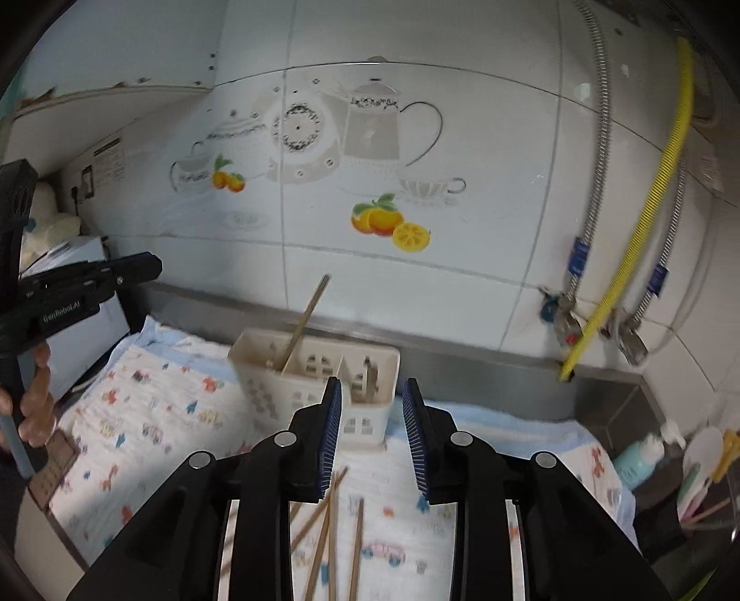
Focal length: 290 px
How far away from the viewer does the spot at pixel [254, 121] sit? 11.9 inches.
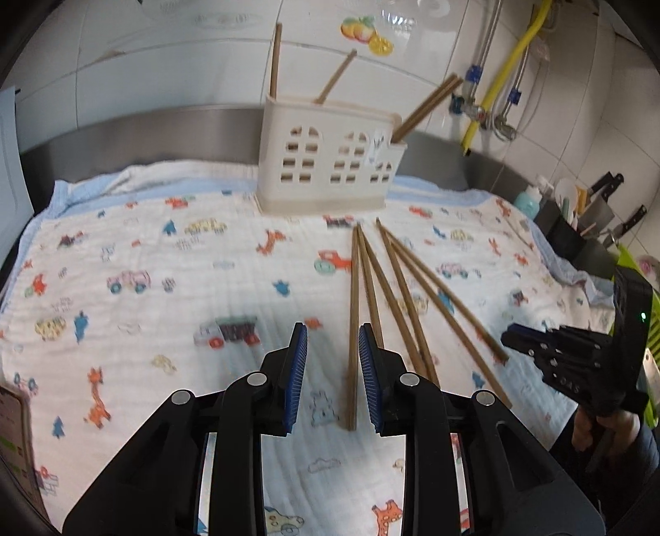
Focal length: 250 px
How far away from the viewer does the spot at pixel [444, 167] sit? 19.8 inches.
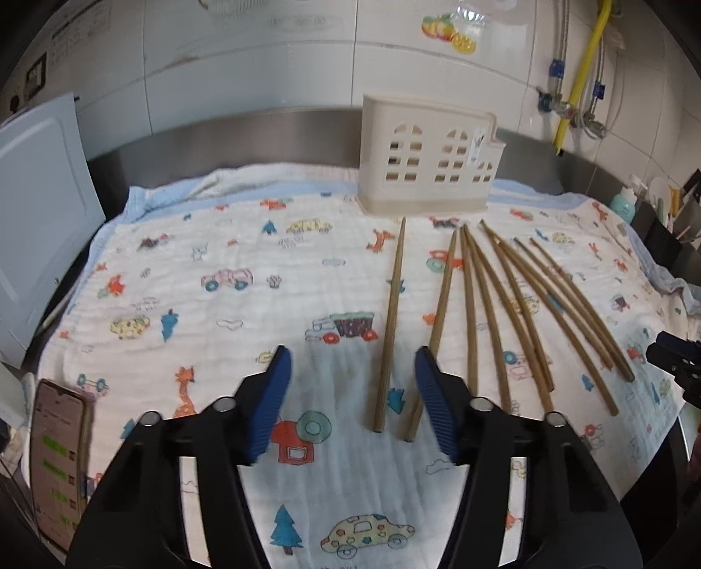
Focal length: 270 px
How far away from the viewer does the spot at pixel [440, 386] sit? 3.3 inches.
